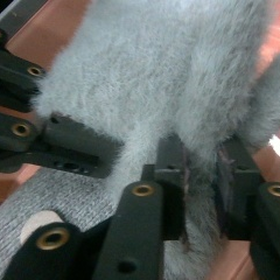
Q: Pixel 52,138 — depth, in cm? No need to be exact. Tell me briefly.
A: The z-distance from the camera to pixel 52,138 is 8 centimeters.
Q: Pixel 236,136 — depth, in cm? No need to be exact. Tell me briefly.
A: The z-distance from the camera to pixel 236,136 is 9 centimeters.
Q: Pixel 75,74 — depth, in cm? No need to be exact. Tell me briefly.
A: The z-distance from the camera to pixel 75,74 is 9 centimeters.
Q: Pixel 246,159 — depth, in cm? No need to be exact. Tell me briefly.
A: The z-distance from the camera to pixel 246,159 is 8 centimeters.
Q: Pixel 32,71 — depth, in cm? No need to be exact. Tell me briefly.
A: The z-distance from the camera to pixel 32,71 is 11 centimeters.
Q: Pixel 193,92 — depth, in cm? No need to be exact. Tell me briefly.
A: The z-distance from the camera to pixel 193,92 is 9 centimeters.
